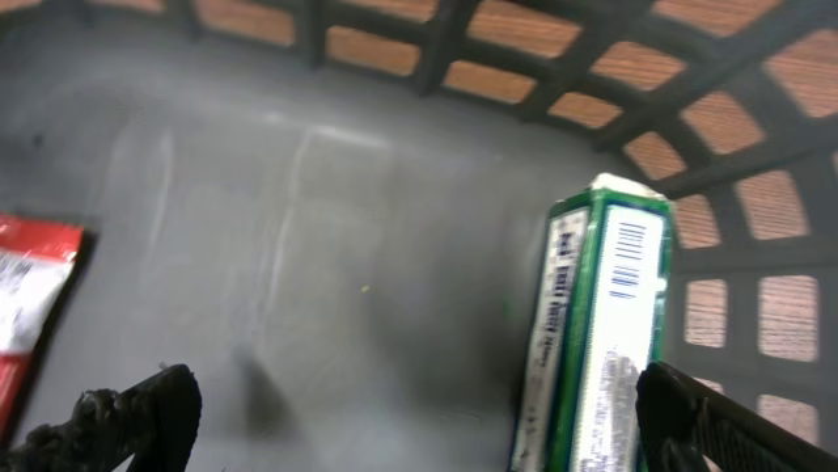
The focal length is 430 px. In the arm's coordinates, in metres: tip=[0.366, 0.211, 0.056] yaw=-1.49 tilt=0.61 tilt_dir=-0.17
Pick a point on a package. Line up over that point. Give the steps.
Package: pixel (597, 323)
Spot straight below the gripper: (395, 360)
Error right in the picture ~ 0.052 m
Error up in the picture ~ 0.013 m
Picture right, in the arm's axes = (cos(yaw), sin(yaw)) = (cos(-1.49), sin(-1.49)) = (0.081, -0.997)
Picture up, in the arm's axes = (-sin(yaw), cos(yaw)) = (0.997, 0.081)
Move = error right * picture right + error up * picture up = 0.052 * (0.081, -0.997) + 0.013 * (0.997, 0.081) = (0.017, -0.051) m
New position = tip + move = (0.366, 0.211) + (0.017, -0.051) = (0.383, 0.160) m
Length of the move = sqrt(0.017**2 + (-0.051)**2) = 0.054 m
Lined up before the move (within 0.02 m)? 0.054 >= 0.02, so no
